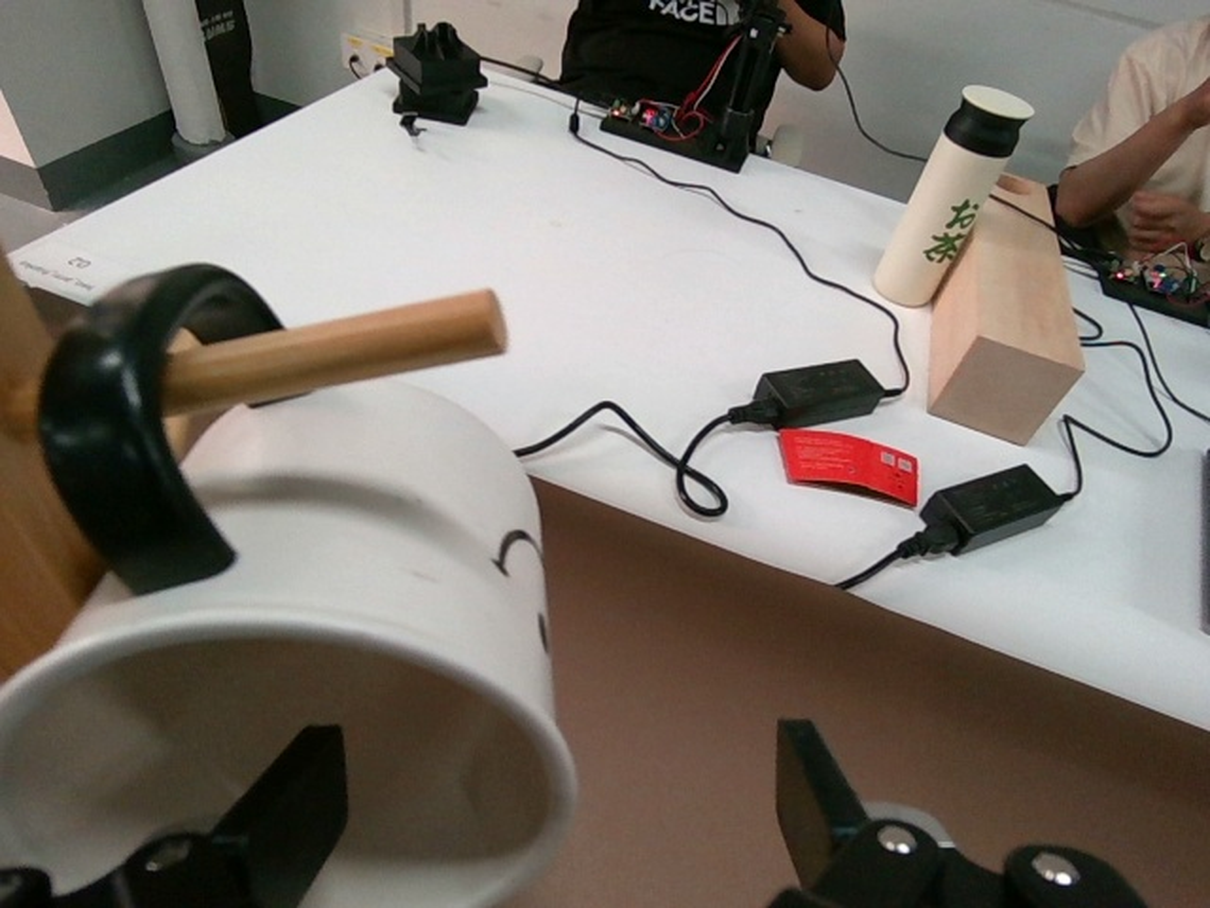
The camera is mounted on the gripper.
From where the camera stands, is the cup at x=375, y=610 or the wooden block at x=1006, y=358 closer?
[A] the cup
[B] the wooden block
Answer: [A]
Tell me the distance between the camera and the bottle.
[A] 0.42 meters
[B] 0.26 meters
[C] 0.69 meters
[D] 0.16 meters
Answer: [C]
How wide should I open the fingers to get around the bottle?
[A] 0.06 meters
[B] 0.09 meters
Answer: [A]
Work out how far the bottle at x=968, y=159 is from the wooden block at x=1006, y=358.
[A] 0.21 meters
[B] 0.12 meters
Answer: [A]
